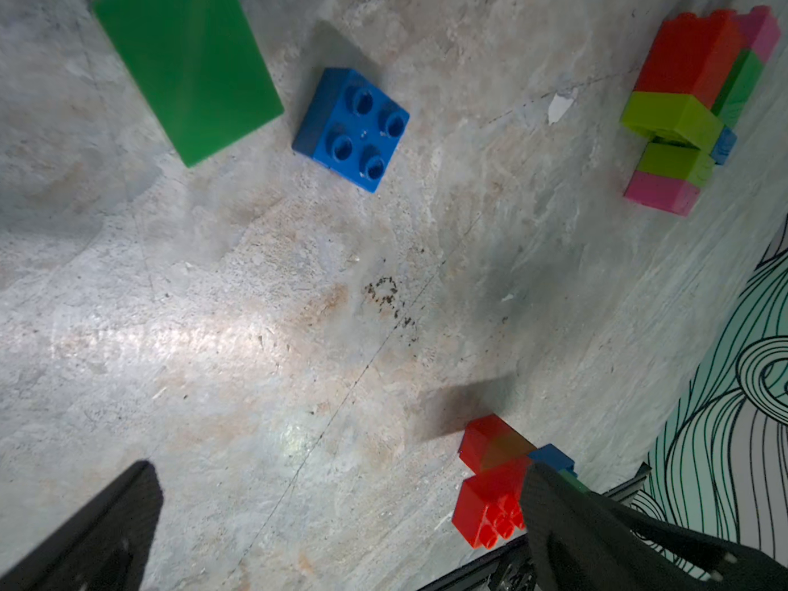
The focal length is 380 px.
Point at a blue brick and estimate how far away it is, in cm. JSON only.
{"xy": [351, 129], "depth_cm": 13.8}
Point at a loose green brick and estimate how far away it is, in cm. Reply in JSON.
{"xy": [189, 57], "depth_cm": 9.6}
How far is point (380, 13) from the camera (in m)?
0.147
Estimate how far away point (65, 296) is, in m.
0.129
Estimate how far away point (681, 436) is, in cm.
63.3
